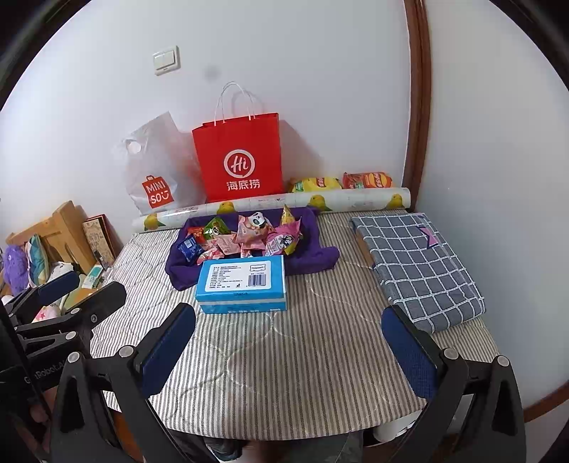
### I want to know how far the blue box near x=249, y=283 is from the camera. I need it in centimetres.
36 centimetres

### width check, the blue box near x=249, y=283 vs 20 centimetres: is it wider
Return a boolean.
False

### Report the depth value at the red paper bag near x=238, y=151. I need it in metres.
0.53 metres

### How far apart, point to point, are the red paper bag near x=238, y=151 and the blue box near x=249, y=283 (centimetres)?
36 centimetres

